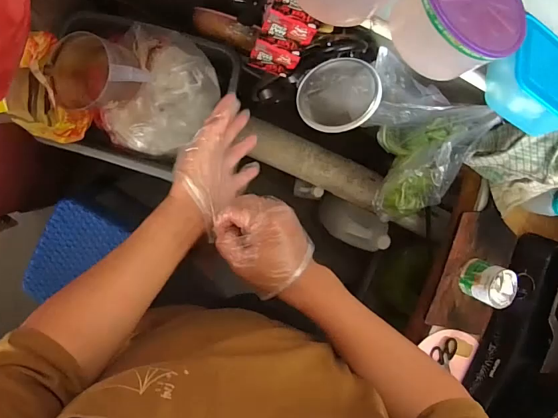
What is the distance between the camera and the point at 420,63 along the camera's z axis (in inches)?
20.08

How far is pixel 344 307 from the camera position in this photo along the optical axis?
1.326ft

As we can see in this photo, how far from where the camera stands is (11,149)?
77.6cm

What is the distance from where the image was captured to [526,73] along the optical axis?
43.8cm

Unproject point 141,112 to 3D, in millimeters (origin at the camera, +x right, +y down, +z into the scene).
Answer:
(-256, -184, 729)

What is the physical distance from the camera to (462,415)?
33.8 cm

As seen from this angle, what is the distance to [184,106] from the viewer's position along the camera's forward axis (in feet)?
2.39

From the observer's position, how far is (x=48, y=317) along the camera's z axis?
35.7 cm

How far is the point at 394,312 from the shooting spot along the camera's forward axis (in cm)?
132.7

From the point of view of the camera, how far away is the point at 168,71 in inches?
28.58

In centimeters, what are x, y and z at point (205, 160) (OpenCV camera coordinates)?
(-7.6, -5.1, 42.1)

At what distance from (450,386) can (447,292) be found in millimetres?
412

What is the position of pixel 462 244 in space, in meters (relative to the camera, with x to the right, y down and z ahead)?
(0.360, 0.067, 0.740)

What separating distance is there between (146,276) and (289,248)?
148 millimetres

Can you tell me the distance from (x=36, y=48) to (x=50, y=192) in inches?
21.91
